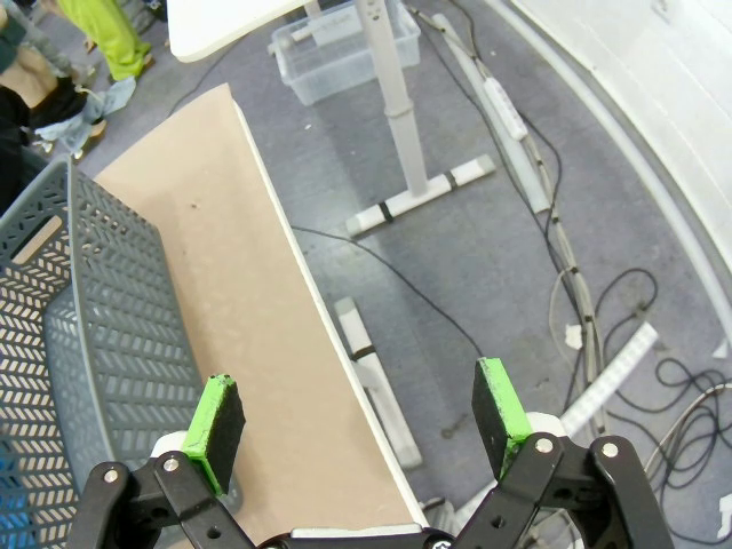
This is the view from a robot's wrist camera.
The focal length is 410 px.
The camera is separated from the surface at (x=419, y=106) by 53.8 inches.
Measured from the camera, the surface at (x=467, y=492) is 40.3 inches away.
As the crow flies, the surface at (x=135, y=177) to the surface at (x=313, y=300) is 10.3 inches.
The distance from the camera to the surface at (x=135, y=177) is 15.7 inches.
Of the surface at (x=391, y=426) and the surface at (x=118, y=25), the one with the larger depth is the surface at (x=118, y=25).
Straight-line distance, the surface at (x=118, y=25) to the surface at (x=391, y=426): 88.0 inches.
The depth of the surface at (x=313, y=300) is 12.2 inches.
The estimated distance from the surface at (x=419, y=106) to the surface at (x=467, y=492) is 48.9 inches.
